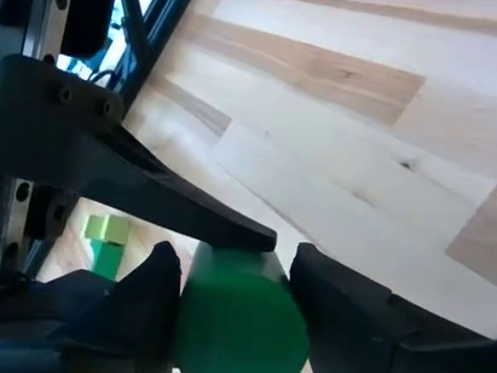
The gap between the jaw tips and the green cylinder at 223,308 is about 1.0in.
